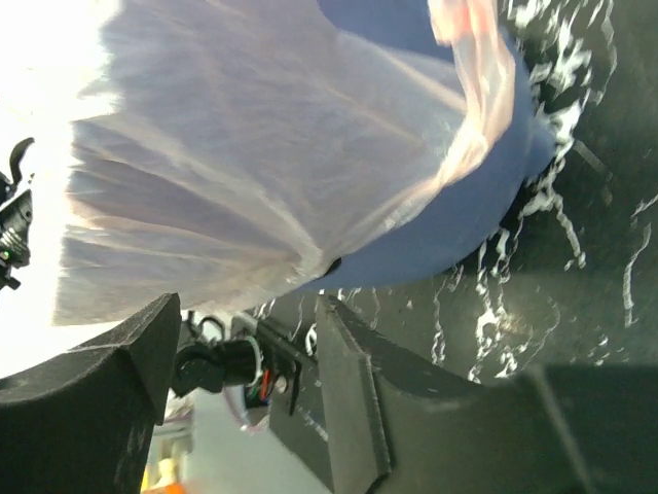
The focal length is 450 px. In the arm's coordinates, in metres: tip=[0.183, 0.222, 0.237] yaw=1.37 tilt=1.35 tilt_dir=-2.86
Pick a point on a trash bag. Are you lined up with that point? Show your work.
Trash bag: at (259, 136)
Going straight down, the gripper lands at: (602, 310)
Offset right in the picture: about 0.008 m (as if seen from straight overhead; perspective puts the point's pixel left of the landing spot)
Offset up in the picture: about 0.057 m
Picture right, in the arm's axes = (cos(yaw), sin(yaw)) = (cos(1.37), sin(1.37)) = (0.199, 0.980)
Picture up, in the arm's axes = (-sin(yaw), cos(yaw)) = (-0.980, 0.199)
Move = offset right * picture right + offset up * picture up = 0.008 * (0.199, 0.980) + 0.057 * (-0.980, 0.199) = (-0.054, 0.019) m
New position = tip + move = (0.183, 0.222) + (-0.054, 0.019) = (0.129, 0.241) m
Length of the move = sqrt((-0.054)^2 + 0.019^2) = 0.057 m
Lined up (within 0.02 m)? 0.057 >= 0.02, so no
